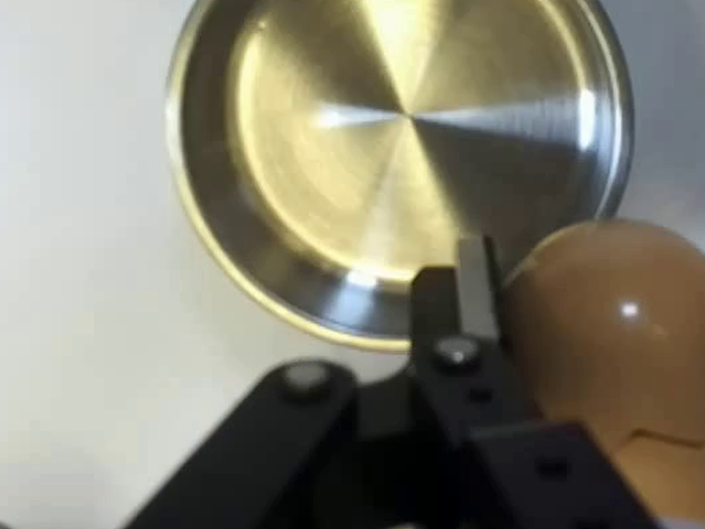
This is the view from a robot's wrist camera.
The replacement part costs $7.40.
How far away from the viewer does point (355, 501) sit in cm? -> 12.0
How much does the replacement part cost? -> The replacement part costs $7.40.
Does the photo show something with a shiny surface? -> Yes, it does
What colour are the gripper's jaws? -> Mostly black
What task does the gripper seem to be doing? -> It seems to be reaching for or handling the items on the pale surface.
